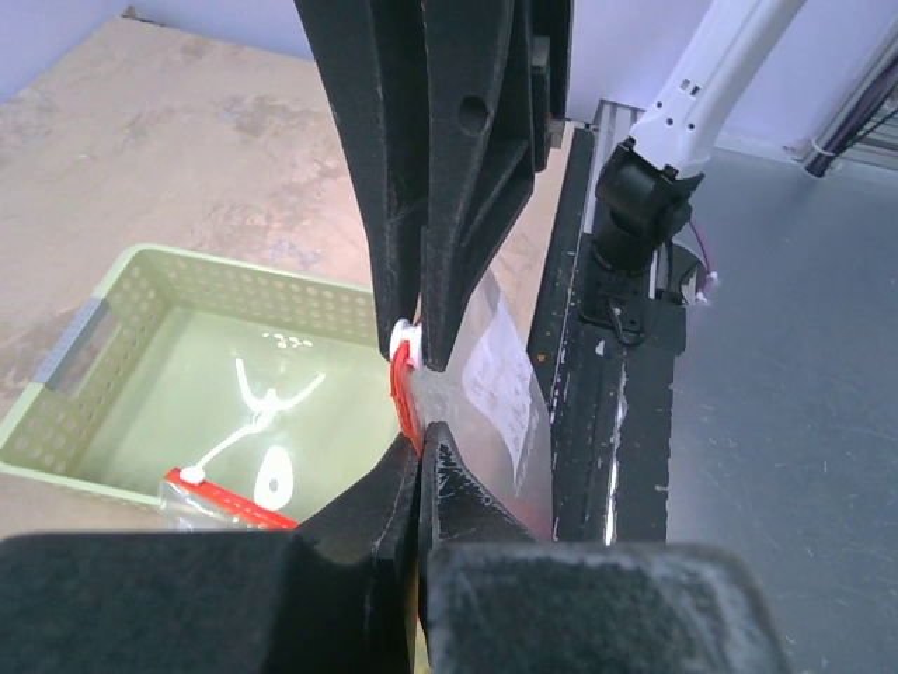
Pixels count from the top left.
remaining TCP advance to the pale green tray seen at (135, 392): 21.0 centimetres
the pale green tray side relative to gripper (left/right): left
